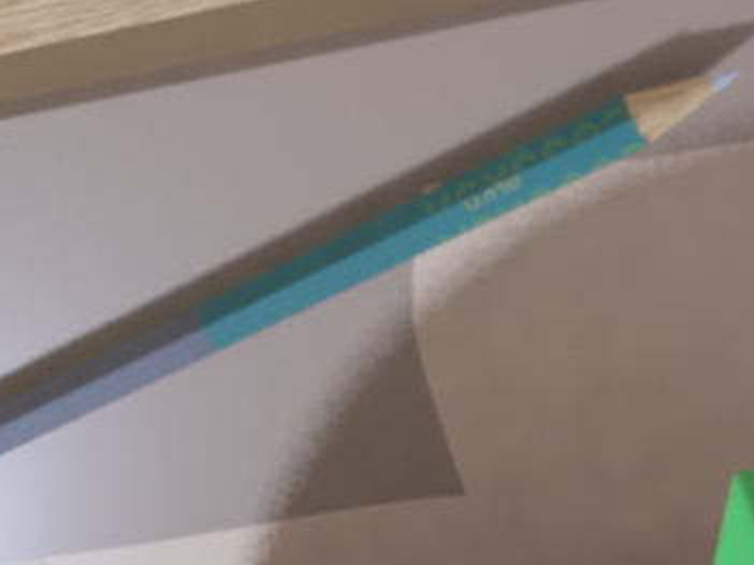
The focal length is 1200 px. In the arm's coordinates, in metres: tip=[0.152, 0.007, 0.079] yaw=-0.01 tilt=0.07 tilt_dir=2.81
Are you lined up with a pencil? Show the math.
Pencil: at (319, 273)
Spot straight below the gripper: (368, 228)
Error right in the image ≈ -0.007 m
Error up in the image ≈ -0.006 m
Image right, in the arm's axes = (cos(yaw), sin(yaw)) = (cos(-0.01), sin(-0.01)) = (1.000, -0.010)
Image up, in the arm's axes = (-sin(yaw), cos(yaw)) = (0.010, 1.000)
Move = error right · image right + error up · image up = -0.007 · (1.000, -0.010) + (-0.006) · (0.010, 1.000) = (-0.007, -0.006) m
New position = tip + move = (0.152, 0.007) + (-0.007, -0.006) = (0.145, 0.001) m
Distance to move = √((-0.007)² + (-0.006)²) = 0.009 m
Lined up (within 0.02 m)? 0.009 < 0.02, so yes
